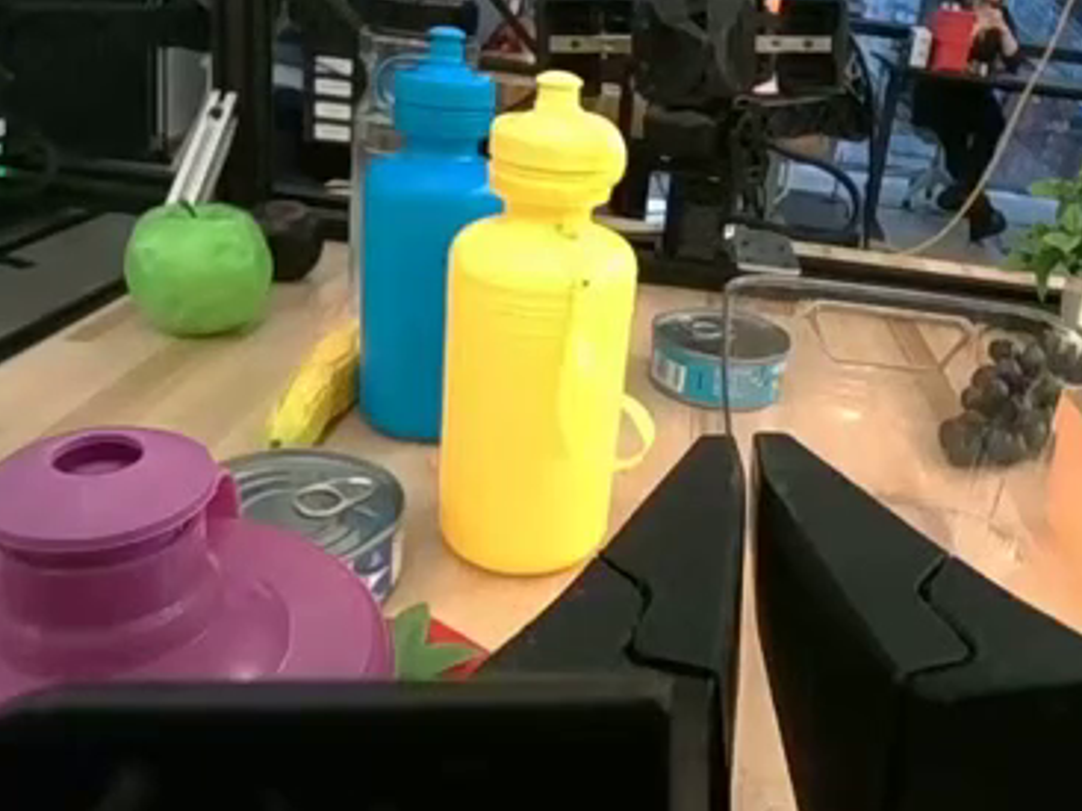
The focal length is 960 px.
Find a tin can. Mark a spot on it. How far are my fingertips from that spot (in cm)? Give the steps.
Where the fingertips would meet: at (767, 486), depth ≈ 10.9 cm
Tin can: at (688, 331), depth ≈ 58.6 cm
Ahead = object depth - fingertip depth = 58.6 - 10.9 = 47.7 cm
Right of the fingertips ≈ -0.2 cm
Down from the fingertips ≈ -1.3 cm
Distance = √(ahead² + right² + down²) = √(47.7² + (-0.2)² + (-1.3)²) = 47.7 cm
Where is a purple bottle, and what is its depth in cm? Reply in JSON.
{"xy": [131, 585], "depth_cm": 9.7}
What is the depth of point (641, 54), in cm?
55.0
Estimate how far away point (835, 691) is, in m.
0.073
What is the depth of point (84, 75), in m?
0.825
